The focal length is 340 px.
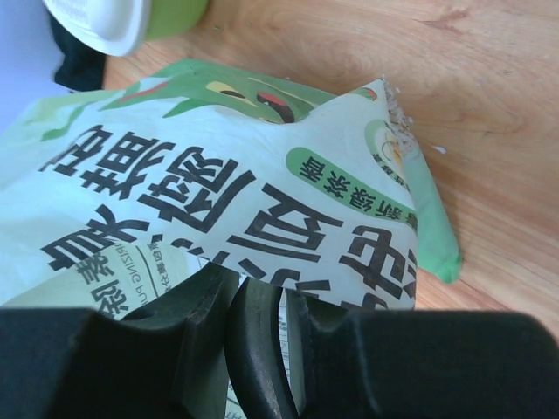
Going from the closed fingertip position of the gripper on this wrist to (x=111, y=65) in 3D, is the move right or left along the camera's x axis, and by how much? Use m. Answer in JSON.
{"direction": "left", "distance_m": 0.242}

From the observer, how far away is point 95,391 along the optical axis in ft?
0.12

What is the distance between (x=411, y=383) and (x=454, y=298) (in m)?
0.23

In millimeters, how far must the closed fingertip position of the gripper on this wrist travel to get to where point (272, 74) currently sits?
190

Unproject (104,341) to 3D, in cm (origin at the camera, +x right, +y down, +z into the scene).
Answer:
(-2.0, 1.6, 3.9)

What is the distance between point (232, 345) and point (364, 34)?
0.21 meters

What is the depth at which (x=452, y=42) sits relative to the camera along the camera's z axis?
0.19m

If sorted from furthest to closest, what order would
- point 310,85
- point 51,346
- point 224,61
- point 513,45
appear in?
point 224,61 > point 310,85 > point 513,45 > point 51,346

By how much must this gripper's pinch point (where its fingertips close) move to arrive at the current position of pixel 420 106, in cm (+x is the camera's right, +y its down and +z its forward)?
(9.5, -8.1, 5.9)

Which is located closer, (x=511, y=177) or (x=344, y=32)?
(x=511, y=177)

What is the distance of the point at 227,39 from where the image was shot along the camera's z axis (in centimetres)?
31.4

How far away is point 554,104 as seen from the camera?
164mm

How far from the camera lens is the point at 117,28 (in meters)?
0.27

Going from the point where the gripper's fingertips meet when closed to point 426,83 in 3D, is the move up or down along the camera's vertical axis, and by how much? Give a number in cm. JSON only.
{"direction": "up", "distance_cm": 9.4}

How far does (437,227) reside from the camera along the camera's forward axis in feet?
0.69

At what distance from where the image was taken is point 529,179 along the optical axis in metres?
0.18

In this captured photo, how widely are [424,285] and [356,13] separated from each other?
0.19m

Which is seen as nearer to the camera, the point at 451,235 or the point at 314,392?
the point at 314,392

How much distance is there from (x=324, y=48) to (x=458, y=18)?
9.1 centimetres

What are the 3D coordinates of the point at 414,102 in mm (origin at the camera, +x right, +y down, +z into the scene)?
(86, -65, 210)

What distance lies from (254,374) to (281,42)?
25.4 centimetres

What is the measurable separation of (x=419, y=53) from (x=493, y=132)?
6.3cm

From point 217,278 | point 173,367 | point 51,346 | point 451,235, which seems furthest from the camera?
point 451,235

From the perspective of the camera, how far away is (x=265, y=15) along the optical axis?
0.903 feet

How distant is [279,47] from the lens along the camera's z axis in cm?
27.4

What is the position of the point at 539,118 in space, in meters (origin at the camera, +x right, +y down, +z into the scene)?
(0.132, -0.045, 0.169)

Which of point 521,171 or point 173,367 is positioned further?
point 521,171
